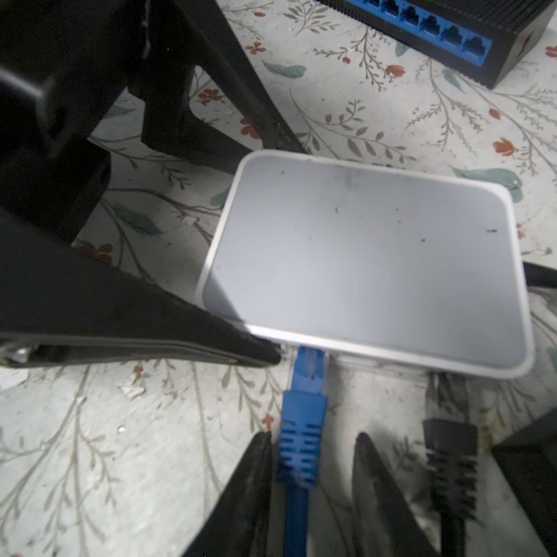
Q: Camera's view: is leftward or rightward the way to push the white switch so it ends up touching the black plug at (449, 434)?
A: Rightward.
Q: Which side of the white switch would you tap to send it toward the middle of the picture, right or left?
A: Right.
Q: If you convert top-origin pixel y to y-up coordinates using y' = height - y, which has the smaller y', the black plug at (449, 434) or the white switch?
A: The black plug.
Q: Which direction, as seen by the camera, would carry the blue plug at (303, 410) away from the black plug at (449, 434) rather than toward it: left or right?
A: Left.
